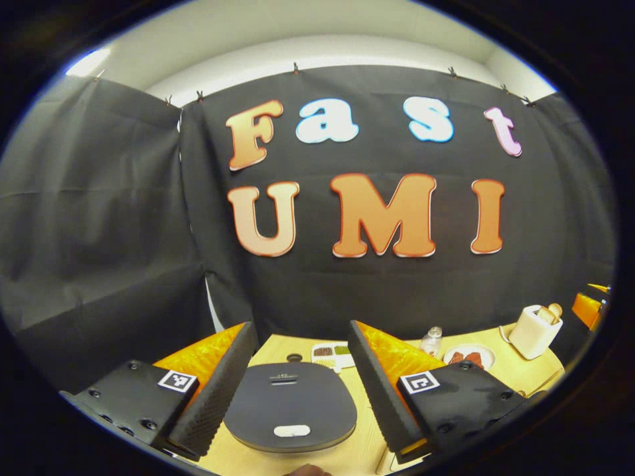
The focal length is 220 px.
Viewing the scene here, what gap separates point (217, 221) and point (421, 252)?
92.4 cm

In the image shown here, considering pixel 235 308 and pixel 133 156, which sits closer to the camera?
pixel 133 156

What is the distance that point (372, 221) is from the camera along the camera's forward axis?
2.232 ft

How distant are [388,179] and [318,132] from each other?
0.33 meters

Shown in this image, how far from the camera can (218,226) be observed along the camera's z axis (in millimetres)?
986

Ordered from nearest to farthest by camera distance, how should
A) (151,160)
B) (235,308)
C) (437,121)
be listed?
(437,121), (151,160), (235,308)

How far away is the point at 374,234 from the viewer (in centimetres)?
68.5

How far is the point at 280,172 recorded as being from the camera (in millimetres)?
779

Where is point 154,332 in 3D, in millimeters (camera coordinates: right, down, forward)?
(-642, 436, 575)

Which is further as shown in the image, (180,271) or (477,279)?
(180,271)

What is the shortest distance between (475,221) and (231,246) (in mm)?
1053

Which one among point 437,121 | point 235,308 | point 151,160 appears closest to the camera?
point 437,121

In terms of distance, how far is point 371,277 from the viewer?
0.71m

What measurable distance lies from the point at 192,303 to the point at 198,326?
0.530ft

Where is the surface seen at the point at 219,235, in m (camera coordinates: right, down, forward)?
(-0.496, -0.018, 0.996)

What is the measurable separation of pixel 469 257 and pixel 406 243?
0.774 feet

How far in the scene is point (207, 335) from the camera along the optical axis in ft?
3.12

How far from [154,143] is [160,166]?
0.16m

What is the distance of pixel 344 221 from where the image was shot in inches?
28.19

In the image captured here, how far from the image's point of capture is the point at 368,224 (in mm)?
688

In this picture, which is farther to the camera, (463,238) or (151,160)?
(151,160)

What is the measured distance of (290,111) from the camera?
28.45 inches

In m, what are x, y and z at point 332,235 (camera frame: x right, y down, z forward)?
(0.053, -0.012, 0.744)
